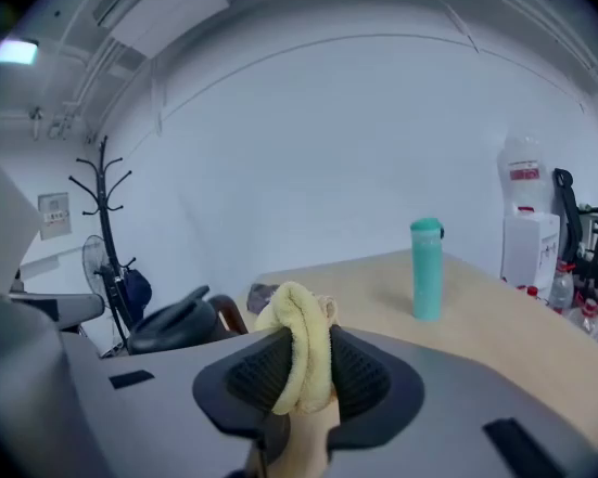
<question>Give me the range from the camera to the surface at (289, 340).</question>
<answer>92 mm or so.</answer>
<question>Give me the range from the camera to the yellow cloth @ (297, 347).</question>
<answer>91 mm or so.</answer>
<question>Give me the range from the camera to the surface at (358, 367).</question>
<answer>66 mm or so.</answer>
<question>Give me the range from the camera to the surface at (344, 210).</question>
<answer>864 mm or so.</answer>
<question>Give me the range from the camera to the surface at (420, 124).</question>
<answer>674 mm or so.</answer>
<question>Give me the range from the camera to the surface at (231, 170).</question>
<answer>989 mm or so.</answer>
